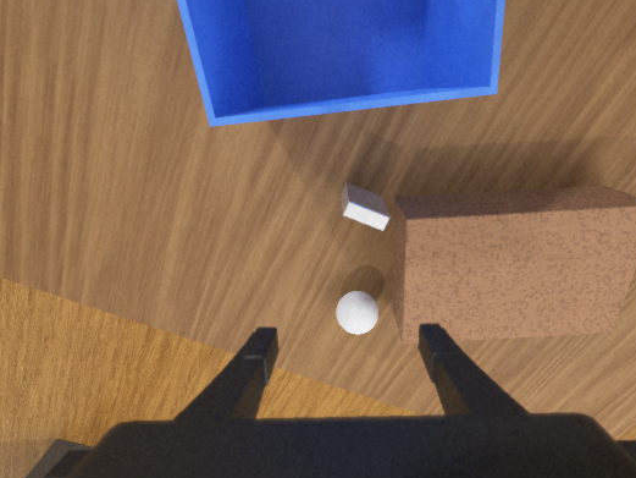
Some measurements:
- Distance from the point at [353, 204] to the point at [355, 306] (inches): 4.1
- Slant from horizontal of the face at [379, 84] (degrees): 0
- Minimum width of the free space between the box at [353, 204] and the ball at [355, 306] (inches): 3.0
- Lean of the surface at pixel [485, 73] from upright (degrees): 1
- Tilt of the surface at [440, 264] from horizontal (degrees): 0
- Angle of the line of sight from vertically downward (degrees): 24
